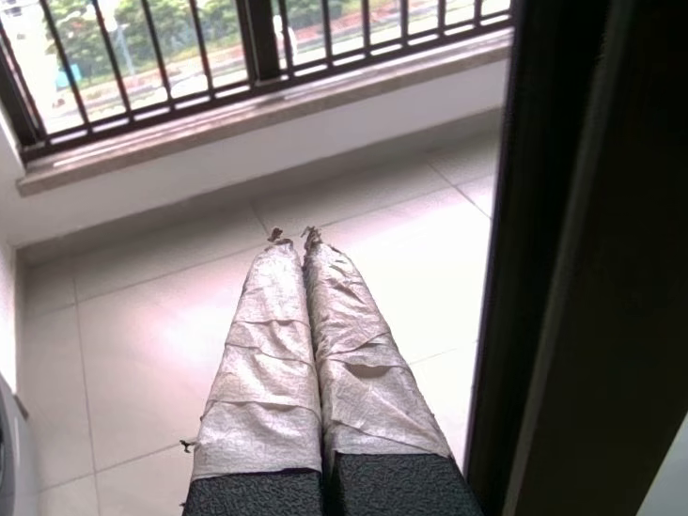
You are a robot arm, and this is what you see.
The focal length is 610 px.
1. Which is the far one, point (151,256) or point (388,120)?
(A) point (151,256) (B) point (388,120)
B
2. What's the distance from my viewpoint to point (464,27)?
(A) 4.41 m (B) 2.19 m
B
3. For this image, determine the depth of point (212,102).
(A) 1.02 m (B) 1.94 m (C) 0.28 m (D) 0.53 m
B
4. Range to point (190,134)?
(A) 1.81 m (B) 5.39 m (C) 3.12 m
A
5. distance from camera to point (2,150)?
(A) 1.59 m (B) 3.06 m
A
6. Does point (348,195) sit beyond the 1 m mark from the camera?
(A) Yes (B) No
A
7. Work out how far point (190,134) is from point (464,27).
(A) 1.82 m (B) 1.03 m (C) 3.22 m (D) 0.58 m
B
